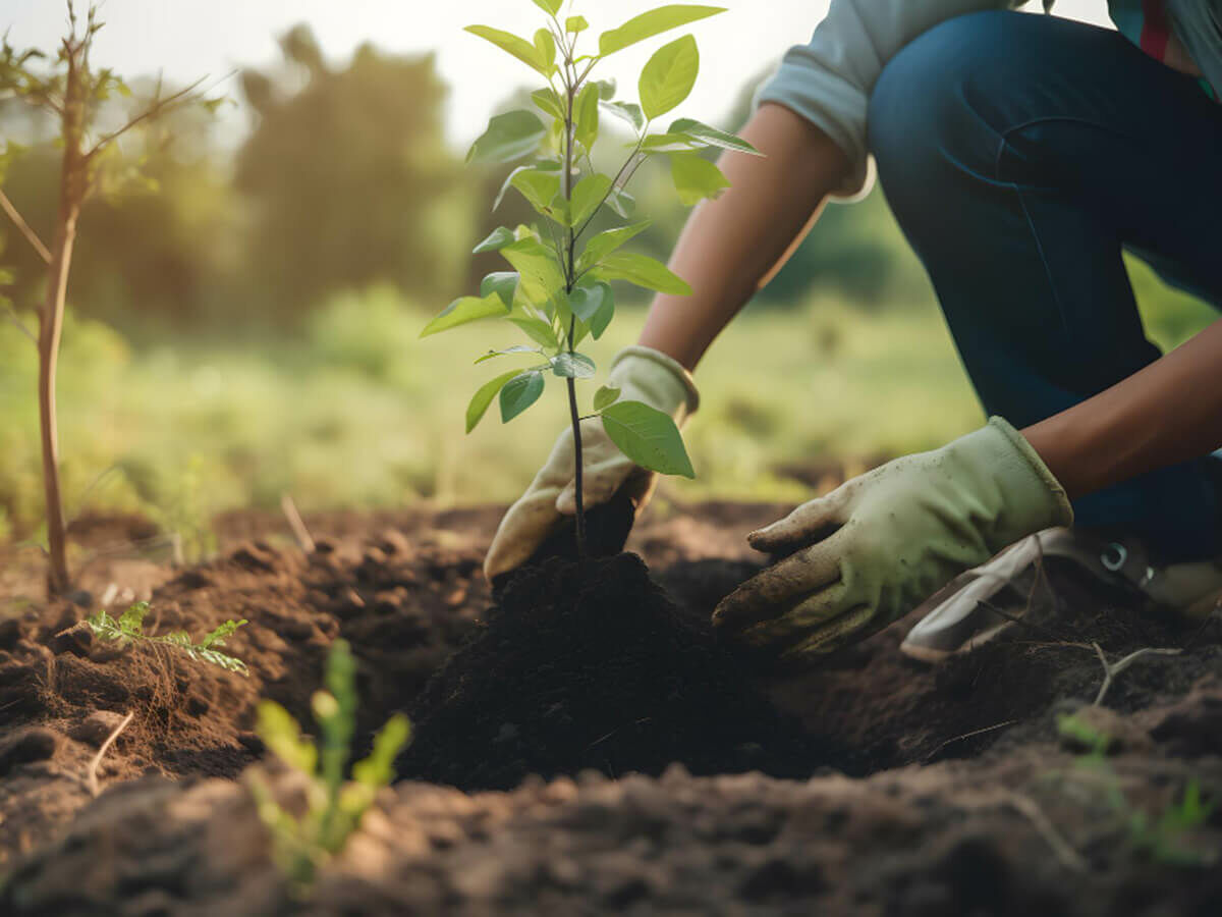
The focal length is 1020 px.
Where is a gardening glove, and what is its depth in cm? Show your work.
Position in the image: (891, 542)
Edge pixels: (727, 630), (1040, 461)
Size in the image = sqrt((1040 - 727)^2 + (630 - 461)^2) = 356 px
True size ≈ 27.1 cm
Distance from the camera = focal length * true size / size in the image = 1020 * 27.1 / 356 = 77.6 cm
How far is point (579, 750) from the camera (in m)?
0.721
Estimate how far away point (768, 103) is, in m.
1.000
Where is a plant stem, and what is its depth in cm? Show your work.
Position in the image: (57, 305)
Edge pixels: (48, 588), (77, 41)
Size in the image = sqrt((77 - 48)^2 + (588 - 41)^2) = 548 px
True size ≈ 48.5 cm
Distance from the camera = focal length * true size / size in the image = 1020 * 48.5 / 548 = 90.3 cm
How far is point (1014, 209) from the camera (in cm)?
91.2
